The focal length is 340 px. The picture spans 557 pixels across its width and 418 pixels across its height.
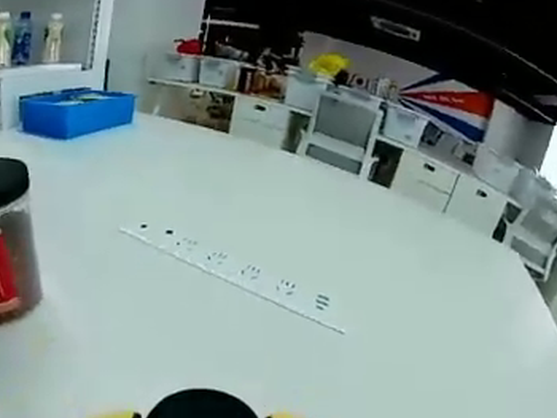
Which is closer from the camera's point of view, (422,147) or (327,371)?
(327,371)

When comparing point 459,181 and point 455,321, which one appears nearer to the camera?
point 455,321

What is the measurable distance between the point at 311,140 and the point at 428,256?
5.703 feet

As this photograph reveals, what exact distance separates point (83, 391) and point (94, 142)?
2.049ft

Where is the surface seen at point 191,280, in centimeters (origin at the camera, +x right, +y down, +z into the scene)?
(-8.7, 7.3, 32.8)

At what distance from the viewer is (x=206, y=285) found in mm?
328

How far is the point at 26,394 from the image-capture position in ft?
0.508

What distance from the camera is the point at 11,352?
0.179 meters

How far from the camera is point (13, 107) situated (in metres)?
0.661

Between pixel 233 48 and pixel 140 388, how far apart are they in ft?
8.464

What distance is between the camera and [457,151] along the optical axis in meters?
5.244

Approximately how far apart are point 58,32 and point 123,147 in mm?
563

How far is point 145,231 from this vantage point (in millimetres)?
388

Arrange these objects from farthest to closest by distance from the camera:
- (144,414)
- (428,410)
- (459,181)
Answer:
(459,181)
(428,410)
(144,414)

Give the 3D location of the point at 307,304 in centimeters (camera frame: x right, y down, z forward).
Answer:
(3.3, 9.9, 34.4)

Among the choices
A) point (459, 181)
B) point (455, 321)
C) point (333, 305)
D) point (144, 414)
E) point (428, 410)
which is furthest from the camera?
point (459, 181)

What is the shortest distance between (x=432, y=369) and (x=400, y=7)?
514.0cm

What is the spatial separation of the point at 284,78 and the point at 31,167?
7.091 feet

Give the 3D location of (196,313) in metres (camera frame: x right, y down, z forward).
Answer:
(-0.073, 0.095, 0.287)

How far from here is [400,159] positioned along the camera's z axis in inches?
81.43

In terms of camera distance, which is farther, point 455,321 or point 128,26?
point 128,26

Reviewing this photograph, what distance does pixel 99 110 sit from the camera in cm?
72.7

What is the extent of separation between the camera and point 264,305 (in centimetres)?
32.5
